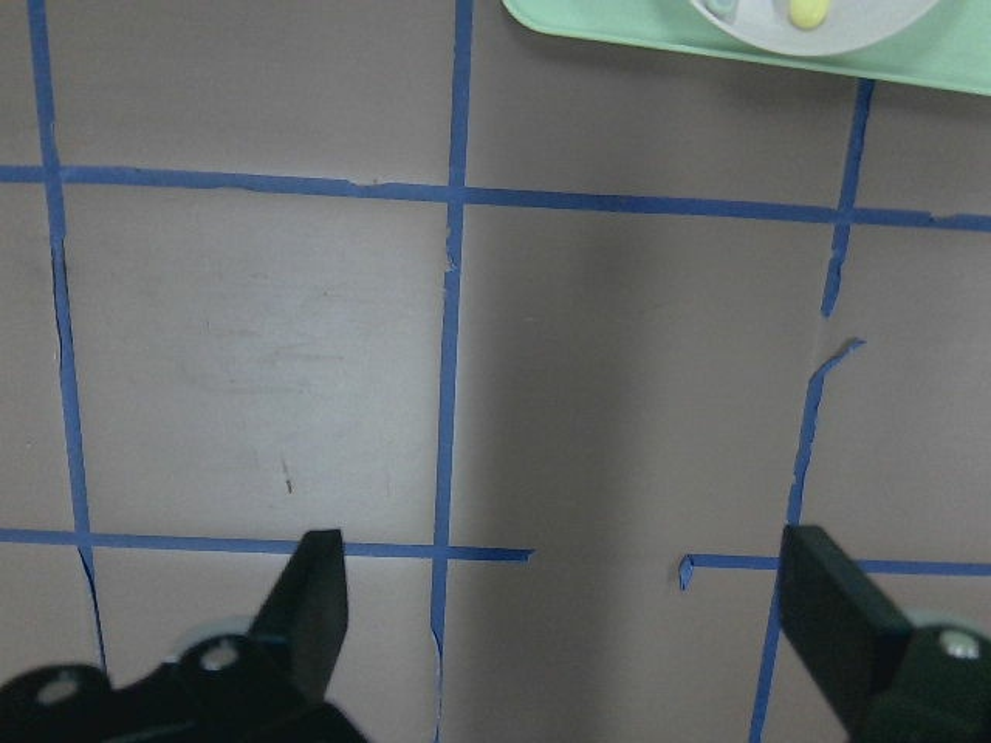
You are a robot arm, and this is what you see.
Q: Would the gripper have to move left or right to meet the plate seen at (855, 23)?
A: Right.
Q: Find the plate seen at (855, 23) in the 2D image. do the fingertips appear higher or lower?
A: Lower.
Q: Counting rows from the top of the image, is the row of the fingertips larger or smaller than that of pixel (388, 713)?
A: Smaller.
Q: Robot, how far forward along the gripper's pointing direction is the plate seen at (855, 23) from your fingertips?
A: 29.6 centimetres.
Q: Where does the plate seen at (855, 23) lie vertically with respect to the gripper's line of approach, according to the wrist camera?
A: Up by 17.9 centimetres.
